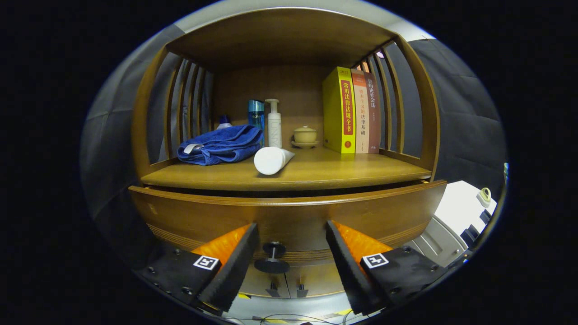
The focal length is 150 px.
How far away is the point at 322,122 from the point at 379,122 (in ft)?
0.71

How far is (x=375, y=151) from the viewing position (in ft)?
1.18

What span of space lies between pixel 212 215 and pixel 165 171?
0.636 ft

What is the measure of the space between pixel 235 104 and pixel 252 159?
1.040 feet

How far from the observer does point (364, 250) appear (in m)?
0.09

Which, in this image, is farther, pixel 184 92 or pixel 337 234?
pixel 184 92

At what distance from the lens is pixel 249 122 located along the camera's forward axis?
0.43 meters

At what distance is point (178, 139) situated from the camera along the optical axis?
0.948 ft

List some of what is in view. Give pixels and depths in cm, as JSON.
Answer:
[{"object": "small bottle", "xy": [224, 122], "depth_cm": 45.0}, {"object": "small lidded cup", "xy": [305, 135], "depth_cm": 43.6}, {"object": "drawer", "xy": [289, 216], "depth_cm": 13.8}, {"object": "white tube", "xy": [272, 159], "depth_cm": 18.6}, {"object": "blue bottle", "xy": [255, 113], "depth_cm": 42.0}, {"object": "tabletop", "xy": [316, 174], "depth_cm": 19.9}]

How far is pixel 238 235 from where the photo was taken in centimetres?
11.6

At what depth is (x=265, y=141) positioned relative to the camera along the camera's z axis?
0.49 metres

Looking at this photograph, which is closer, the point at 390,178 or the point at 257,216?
the point at 257,216

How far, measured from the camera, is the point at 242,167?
0.802 ft

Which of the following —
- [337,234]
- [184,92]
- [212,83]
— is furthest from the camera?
[212,83]

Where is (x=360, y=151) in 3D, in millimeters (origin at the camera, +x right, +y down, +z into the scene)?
(178, -51, 359)

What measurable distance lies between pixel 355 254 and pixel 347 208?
0.06 metres

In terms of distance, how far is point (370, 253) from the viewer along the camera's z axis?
0.08m

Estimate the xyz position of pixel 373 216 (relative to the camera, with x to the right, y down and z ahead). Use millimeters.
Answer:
(93, 63, 144)
